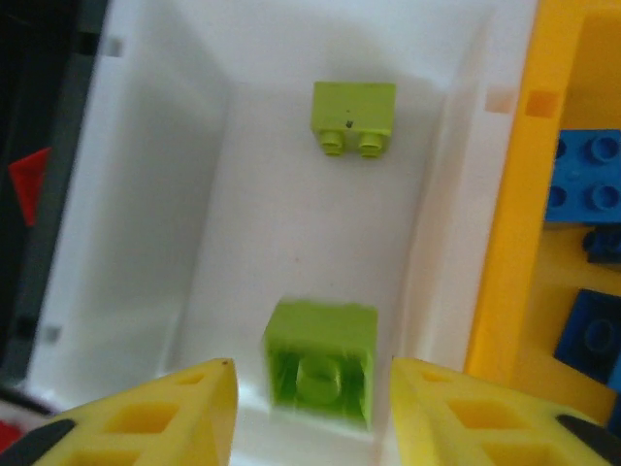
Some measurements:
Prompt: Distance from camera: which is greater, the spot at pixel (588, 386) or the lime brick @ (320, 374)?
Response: spot at pixel (588, 386)

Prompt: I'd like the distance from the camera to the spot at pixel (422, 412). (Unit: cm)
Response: 6.9

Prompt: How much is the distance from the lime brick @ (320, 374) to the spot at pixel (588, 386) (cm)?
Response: 12.0

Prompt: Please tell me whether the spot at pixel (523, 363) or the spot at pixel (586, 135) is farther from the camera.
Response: spot at pixel (523, 363)

